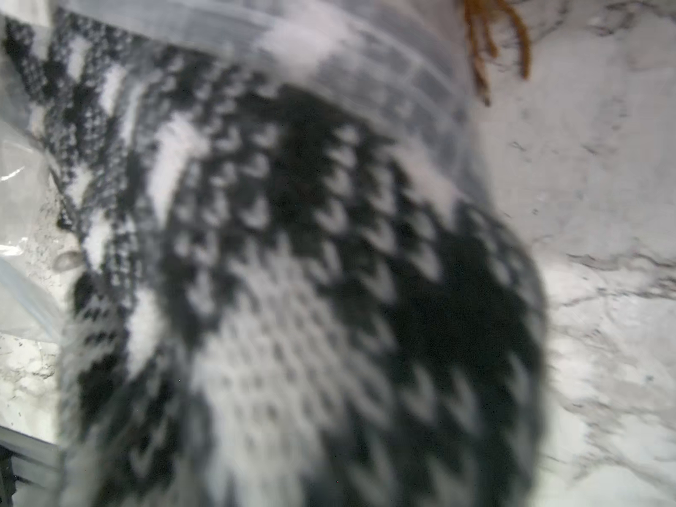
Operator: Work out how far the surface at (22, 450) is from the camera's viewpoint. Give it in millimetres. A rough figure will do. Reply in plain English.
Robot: The depth of the surface at (22, 450) is 276mm.
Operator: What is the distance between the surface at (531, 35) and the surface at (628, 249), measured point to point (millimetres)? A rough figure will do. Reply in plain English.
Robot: A straight line from the surface at (531, 35) to the surface at (628, 249) would be 113mm long.
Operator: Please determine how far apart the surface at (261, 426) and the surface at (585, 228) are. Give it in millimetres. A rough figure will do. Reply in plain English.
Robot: The actual distance between the surface at (261, 426) and the surface at (585, 228) is close to 184mm.
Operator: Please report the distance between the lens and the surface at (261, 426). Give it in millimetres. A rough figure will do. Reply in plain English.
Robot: The surface at (261, 426) lies at roughly 49mm from the camera.
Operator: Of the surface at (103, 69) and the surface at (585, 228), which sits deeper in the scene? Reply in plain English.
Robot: Comparing the surface at (585, 228) and the surface at (103, 69), the more distant object is the surface at (585, 228).
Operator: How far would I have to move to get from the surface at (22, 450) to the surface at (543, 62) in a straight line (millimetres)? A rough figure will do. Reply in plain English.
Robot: The straight-line distance between the surface at (22, 450) and the surface at (543, 62) is 529mm.
